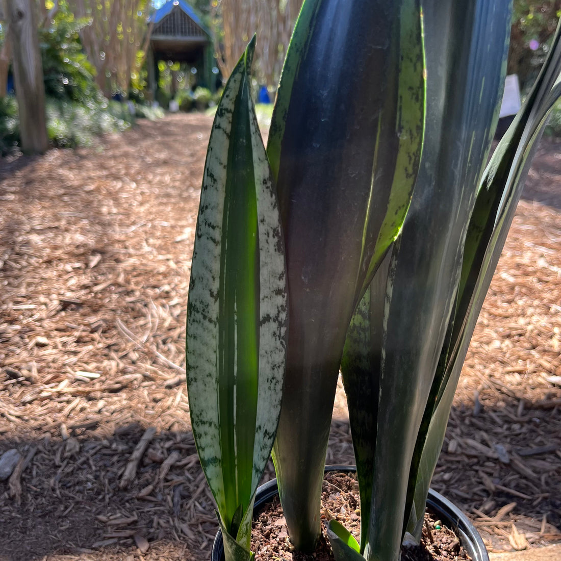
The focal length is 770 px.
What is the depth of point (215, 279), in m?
1.527
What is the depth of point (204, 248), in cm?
151.3
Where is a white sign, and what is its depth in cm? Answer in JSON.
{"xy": [510, 96], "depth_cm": 235.4}
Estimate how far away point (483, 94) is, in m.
1.469
